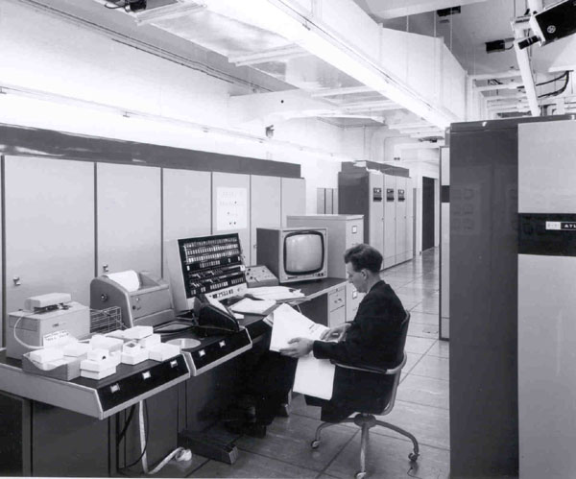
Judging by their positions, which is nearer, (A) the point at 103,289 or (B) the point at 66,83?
(A) the point at 103,289

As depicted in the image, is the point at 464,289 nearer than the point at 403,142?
Yes

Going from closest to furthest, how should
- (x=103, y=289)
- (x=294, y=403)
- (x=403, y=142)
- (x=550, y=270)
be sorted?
1. (x=550, y=270)
2. (x=103, y=289)
3. (x=294, y=403)
4. (x=403, y=142)

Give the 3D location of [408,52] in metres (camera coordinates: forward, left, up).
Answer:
(4.55, -1.10, 1.71)

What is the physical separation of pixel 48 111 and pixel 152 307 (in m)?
2.94

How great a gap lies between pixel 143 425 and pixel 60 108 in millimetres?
3457

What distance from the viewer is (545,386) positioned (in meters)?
2.09

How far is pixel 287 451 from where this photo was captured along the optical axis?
2871 millimetres

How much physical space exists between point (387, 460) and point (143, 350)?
1.57m

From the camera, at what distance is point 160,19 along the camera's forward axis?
290cm

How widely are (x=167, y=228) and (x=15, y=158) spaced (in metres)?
1.59

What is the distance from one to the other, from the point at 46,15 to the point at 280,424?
3985mm

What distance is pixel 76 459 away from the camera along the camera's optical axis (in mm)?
2309

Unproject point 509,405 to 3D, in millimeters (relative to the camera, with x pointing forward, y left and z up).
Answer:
(2275, -1011, -759)

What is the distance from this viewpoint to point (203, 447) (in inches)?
110

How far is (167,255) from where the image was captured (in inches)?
112

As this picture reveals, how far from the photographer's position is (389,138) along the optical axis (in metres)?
11.1

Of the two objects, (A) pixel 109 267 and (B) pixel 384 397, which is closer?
(B) pixel 384 397

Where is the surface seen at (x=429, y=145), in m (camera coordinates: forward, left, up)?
(10.00, -2.84, 1.89)

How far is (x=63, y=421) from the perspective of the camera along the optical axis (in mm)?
2221

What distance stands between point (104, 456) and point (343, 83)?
364cm

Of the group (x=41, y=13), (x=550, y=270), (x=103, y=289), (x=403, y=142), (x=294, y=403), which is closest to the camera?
(x=550, y=270)

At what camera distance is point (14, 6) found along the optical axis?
4141 millimetres
